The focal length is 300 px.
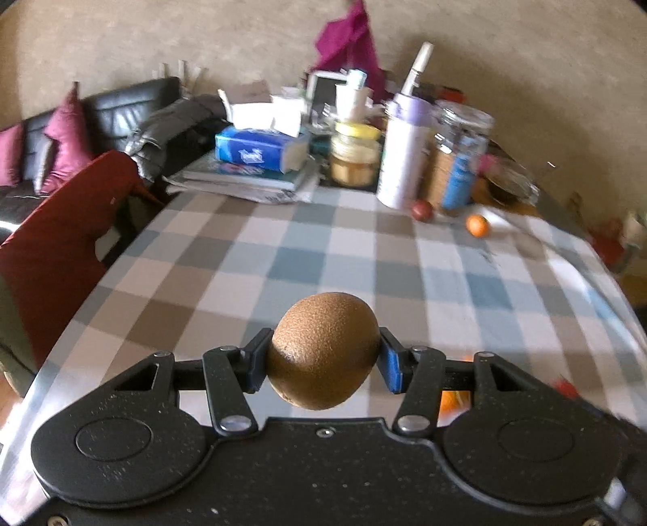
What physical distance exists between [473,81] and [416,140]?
1257mm

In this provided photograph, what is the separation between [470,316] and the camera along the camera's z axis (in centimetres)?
33.0

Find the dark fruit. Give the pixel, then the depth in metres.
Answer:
[423, 211], 0.465 metres

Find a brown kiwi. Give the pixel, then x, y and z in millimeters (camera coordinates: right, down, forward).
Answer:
(324, 350), at (-1, 35, 117)

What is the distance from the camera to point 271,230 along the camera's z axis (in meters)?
0.44

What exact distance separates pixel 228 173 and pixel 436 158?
381mm

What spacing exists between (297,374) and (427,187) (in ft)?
1.54

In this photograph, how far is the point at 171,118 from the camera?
676 mm

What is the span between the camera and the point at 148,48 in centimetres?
126.0

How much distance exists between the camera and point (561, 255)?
17.51 inches

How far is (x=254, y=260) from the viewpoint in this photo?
1.253 ft

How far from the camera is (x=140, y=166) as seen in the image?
2.029ft

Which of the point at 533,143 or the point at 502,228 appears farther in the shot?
the point at 533,143

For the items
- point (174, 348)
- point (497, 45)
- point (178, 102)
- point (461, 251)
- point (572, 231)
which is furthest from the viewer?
point (497, 45)

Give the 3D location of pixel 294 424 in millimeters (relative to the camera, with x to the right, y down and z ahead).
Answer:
(-7, 36, 60)

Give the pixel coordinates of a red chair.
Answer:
(61,239)

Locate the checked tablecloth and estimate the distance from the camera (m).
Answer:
[324, 259], 0.394 m

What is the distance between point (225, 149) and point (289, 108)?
15.5cm

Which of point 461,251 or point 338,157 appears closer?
point 461,251

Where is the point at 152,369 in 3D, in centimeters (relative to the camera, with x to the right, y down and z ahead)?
(-5.6, 3.4, 8.1)

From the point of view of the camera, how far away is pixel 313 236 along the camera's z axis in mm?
431
